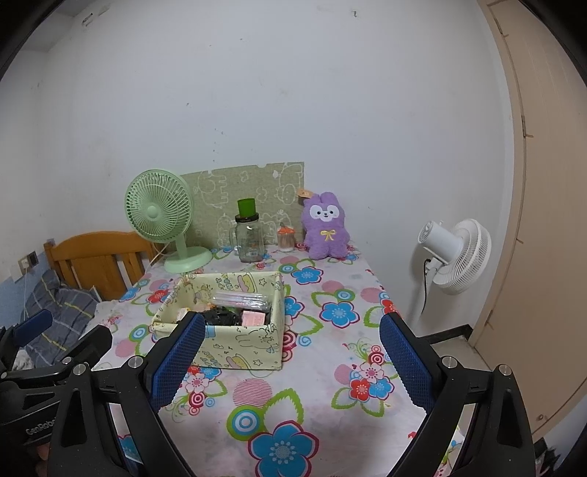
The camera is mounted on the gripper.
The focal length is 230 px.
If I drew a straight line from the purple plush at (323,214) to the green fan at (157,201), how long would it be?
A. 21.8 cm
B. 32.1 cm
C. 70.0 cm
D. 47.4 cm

D

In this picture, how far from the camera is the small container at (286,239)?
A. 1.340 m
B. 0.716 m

B

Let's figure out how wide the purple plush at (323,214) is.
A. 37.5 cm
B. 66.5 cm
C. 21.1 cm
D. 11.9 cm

D

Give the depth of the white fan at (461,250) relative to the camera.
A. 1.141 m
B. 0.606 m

B

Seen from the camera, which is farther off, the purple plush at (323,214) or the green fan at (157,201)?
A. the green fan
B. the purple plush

B

